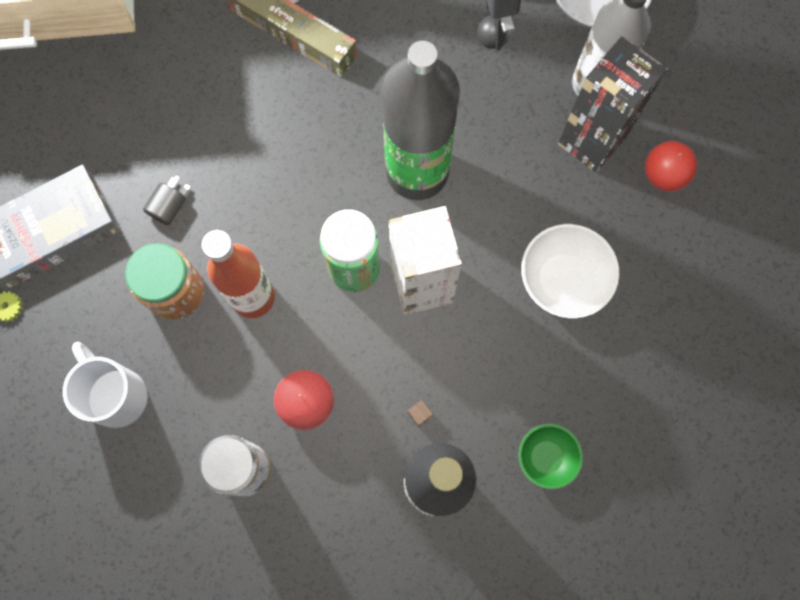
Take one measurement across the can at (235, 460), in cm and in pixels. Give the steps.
True span ≈ 6.5 cm
Edge pixels: (231, 494), (238, 437)
Span in the image = √((238 − 231)² + (494 − 437)²) = 57 px
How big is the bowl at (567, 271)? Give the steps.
True span ≈ 12.4 cm
Edge pixels: (522, 271), (618, 271)
Span in the image = 618 − 522 = 96 px
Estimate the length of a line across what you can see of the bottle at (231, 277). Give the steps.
True span ≈ 5.8 cm
Edge pixels: (217, 289), (256, 258)
Span in the image = √((256 − 217)² + (289 − 258)²) = 50 px
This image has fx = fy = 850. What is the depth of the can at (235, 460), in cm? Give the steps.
Distance = focal length × true span ÷ span in the image = 850 × 6.5 ÷ 57 = 96.9 cm
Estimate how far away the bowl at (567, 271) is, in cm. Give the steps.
Distance = focal length × true span ÷ span in the image = 850 × 12.4 ÷ 96 = 109.8 cm
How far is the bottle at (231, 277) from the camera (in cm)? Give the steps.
Distance = focal length × true span ÷ span in the image = 850 × 5.8 ÷ 50 = 98.6 cm
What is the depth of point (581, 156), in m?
1.178
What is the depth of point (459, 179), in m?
1.186
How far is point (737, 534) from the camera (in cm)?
106.9
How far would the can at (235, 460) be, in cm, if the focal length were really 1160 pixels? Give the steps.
Distance = focal length × true span ÷ span in the image = 1160 × 6.5 ÷ 57 = 132.3 cm
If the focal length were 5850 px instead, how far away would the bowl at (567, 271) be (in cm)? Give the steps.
Distance = focal length × true span ÷ span in the image = 5850 × 12.4 ÷ 96 = 755.6 cm
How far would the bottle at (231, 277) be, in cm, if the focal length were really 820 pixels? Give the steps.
Distance = focal length × true span ÷ span in the image = 820 × 5.8 ÷ 50 = 95.1 cm
